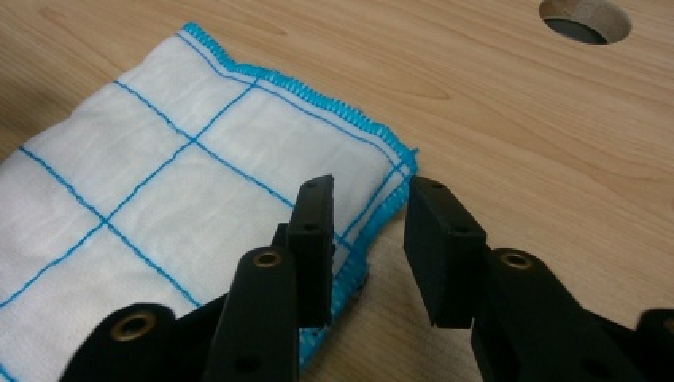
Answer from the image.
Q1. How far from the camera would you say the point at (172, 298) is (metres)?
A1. 0.118

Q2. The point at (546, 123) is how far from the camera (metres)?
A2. 0.159

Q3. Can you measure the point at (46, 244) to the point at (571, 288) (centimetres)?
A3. 18.9

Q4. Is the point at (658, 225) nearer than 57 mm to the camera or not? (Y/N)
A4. N

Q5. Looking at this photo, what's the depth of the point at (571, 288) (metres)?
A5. 0.121

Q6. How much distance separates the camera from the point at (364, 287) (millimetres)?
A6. 120

